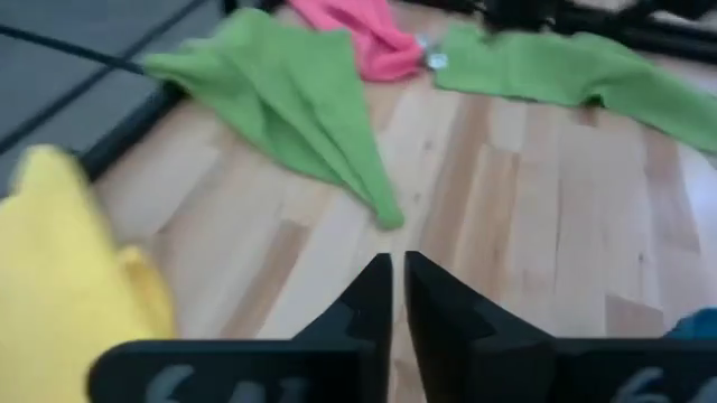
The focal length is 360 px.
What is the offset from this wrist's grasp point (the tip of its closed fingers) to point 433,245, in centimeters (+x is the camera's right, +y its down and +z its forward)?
(5.5, 1.8, 22.5)

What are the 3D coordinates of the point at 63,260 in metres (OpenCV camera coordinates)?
(-0.232, 0.043, 0.279)

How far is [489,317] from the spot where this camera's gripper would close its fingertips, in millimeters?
46

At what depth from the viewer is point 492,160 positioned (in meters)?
0.40

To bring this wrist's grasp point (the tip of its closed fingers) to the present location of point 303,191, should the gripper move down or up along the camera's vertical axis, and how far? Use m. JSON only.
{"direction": "up", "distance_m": 0.033}

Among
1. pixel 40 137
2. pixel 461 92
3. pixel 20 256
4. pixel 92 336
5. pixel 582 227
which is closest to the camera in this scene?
pixel 92 336

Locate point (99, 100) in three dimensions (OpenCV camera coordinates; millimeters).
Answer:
(-1260, -506, 1722)

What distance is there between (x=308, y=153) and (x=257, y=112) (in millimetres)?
80

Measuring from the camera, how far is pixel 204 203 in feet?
1.15

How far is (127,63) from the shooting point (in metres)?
1.91

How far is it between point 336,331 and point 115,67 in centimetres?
235.6

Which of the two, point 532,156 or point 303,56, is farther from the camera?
point 303,56

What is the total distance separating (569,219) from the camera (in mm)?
357

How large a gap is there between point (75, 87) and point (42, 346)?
2.05 meters

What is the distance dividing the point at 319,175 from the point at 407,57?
0.22 m

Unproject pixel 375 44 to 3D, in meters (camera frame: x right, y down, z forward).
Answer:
(0.020, -0.229, 0.514)

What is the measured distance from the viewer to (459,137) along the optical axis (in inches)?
16.62

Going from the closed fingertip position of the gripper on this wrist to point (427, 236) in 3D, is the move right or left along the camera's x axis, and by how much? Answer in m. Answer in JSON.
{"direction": "right", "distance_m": 0.051}

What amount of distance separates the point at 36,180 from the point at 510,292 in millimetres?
425

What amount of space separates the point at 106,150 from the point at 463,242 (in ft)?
1.20

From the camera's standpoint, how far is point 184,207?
0.35 metres

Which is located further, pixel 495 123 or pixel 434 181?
pixel 495 123

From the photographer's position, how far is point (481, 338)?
5.8cm

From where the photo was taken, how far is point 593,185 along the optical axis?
1.266 ft

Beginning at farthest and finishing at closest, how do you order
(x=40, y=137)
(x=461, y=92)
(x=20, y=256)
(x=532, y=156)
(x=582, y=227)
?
(x=40, y=137)
(x=461, y=92)
(x=532, y=156)
(x=582, y=227)
(x=20, y=256)

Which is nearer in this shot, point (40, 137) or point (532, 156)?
point (532, 156)

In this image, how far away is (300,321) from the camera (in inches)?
11.31
